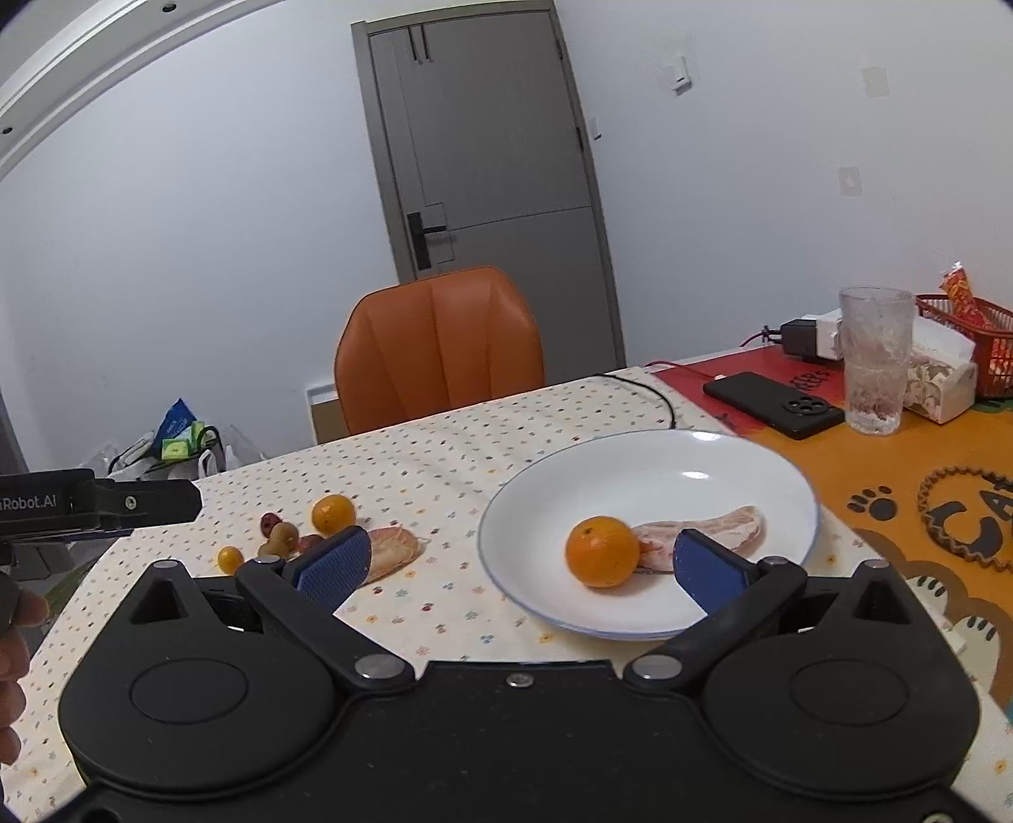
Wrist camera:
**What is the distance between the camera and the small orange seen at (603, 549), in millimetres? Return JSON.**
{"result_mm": 250}

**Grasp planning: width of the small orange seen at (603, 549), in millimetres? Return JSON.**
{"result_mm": 42}

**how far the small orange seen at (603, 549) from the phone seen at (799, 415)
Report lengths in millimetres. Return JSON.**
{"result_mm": 280}

